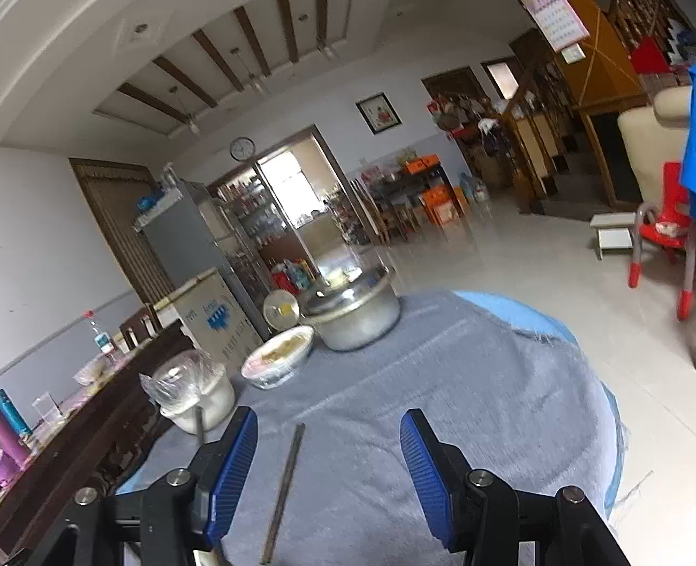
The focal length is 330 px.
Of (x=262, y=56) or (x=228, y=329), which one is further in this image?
(x=262, y=56)

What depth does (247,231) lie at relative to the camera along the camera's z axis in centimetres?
477.1

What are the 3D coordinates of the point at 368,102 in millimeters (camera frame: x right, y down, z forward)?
(335, -2709, 4404)

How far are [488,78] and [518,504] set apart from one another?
6.01 m

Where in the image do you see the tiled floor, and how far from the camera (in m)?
(561, 282), 1.538 m

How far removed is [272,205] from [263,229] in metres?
0.39

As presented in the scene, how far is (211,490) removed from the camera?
0.203 ft

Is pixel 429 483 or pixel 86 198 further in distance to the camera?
pixel 86 198

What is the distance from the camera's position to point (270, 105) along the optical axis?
429.7 centimetres

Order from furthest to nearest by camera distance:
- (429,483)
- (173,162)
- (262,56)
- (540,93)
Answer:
(173,162) → (262,56) → (540,93) → (429,483)

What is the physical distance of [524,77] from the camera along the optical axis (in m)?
2.48

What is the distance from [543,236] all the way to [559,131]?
1.42m

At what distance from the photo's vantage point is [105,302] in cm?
196.8

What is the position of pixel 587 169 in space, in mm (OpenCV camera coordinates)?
(2116, -1079, 2225)

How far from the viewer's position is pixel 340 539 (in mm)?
252

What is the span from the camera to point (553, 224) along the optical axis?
91.91 inches

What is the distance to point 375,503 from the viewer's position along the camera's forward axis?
0.28 meters

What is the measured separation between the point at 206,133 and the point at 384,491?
5019 millimetres
